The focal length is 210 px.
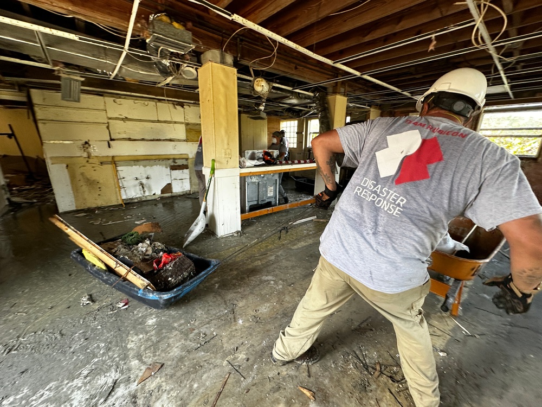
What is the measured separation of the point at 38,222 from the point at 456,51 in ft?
21.5

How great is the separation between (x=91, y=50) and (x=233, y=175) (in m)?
2.08

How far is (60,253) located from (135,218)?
4.16 ft

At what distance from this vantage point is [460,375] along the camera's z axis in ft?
4.46

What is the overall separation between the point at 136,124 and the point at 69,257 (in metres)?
3.18

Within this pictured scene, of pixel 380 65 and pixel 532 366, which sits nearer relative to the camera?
pixel 532 366

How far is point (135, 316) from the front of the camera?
1.73 metres

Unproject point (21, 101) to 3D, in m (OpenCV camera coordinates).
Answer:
(-5.80, -2.37, 4.82)

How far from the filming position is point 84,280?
2.14 m

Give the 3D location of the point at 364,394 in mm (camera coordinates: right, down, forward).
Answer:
(561, 1143, 1242)

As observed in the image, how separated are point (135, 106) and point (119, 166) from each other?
136cm

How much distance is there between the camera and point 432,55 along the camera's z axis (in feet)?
9.29

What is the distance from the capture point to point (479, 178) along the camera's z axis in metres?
0.77

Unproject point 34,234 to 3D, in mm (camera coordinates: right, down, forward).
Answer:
(-3556, 460, 3113)

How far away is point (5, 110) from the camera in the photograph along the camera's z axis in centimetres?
579

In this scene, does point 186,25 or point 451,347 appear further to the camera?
point 186,25

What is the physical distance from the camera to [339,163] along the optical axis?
8.37ft

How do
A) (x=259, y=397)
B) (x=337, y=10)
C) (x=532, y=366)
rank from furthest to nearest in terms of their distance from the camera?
(x=337, y=10) > (x=532, y=366) > (x=259, y=397)

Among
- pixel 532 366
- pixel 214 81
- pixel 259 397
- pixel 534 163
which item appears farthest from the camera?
pixel 534 163

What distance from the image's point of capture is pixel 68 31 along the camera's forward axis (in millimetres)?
2094

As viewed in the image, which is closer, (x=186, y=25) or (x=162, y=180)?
(x=186, y=25)

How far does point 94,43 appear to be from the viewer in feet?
7.36

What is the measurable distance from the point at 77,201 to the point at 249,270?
4063 mm
